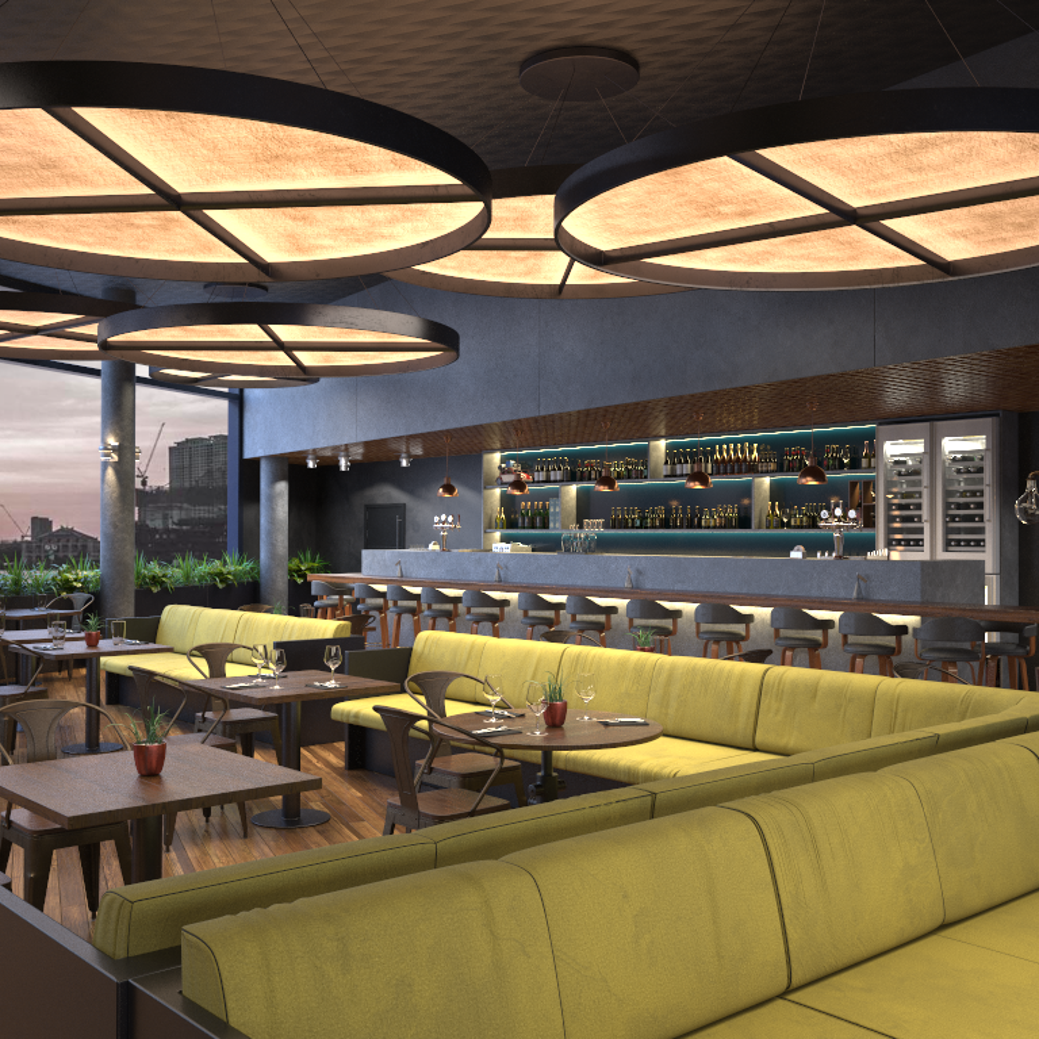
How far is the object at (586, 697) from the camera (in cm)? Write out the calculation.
Endpoints: (584, 672), (585, 720)
Actual size ≈ 21.7 cm
Size in pixels = √((585 - 584)² + (720 - 672)²) = 48 px
Focal length ≈ 1200 px
Depth = focal length × actual size / size in pixels = 1200 × 21.7 / 48 = 542.5 cm
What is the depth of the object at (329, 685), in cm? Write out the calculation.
Endpoints: (307, 685), (344, 684)
Actual size ≈ 20.4 cm
Size in pixels = √((344 - 307)² + (685 - 684)²) = 37 px
Depth = focal length × actual size / size in pixels = 1200 × 20.4 / 37 = 661.6 cm
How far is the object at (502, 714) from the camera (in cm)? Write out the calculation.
Endpoints: (475, 713), (525, 712)
Actual size ≈ 23.2 cm
Size in pixels = √((525 - 475)² + (713 - 712)²) = 50 px
Depth = focal length × actual size / size in pixels = 1200 × 23.2 / 50 = 556.8 cm
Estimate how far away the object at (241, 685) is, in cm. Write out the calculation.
Endpoints: (220, 687), (268, 684)
Actual size ≈ 25.9 cm
Size in pixels = √((268 - 220)² + (687 - 684)²) = 48 px
Depth = focal length × actual size / size in pixels = 1200 × 25.9 / 48 = 647.5 cm
